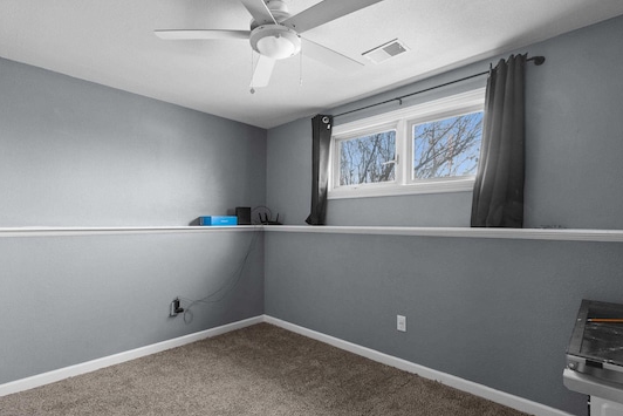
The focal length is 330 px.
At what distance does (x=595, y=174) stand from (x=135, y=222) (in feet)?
10.8

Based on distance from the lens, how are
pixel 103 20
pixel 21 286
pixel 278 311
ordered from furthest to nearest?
pixel 278 311
pixel 21 286
pixel 103 20

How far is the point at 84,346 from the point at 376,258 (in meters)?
2.39

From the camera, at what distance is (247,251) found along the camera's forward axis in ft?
11.9

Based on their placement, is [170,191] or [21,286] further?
[170,191]

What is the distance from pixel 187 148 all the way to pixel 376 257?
209 centimetres

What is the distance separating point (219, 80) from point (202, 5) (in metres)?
0.91

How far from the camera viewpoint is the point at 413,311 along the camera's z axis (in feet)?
8.10

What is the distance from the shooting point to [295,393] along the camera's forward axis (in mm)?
2141

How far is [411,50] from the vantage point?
219 cm

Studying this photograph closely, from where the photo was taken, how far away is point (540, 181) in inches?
80.3

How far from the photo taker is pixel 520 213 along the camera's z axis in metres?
2.04

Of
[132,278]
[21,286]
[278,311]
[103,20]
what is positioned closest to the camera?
[103,20]

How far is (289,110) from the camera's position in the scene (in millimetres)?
3372

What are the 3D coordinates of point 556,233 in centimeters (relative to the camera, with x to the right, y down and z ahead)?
(133, 14, 181)

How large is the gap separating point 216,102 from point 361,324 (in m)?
2.41

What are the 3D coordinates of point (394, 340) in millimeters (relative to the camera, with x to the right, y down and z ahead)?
(652, 1052, 2573)

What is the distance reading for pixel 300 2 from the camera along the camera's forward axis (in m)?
1.72

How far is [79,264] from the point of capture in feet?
8.11

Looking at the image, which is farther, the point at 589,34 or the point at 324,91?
the point at 324,91

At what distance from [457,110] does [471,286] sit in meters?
1.29

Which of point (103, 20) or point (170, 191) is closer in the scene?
point (103, 20)

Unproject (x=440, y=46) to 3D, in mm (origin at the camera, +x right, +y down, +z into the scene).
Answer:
(815, -1015, 2140)
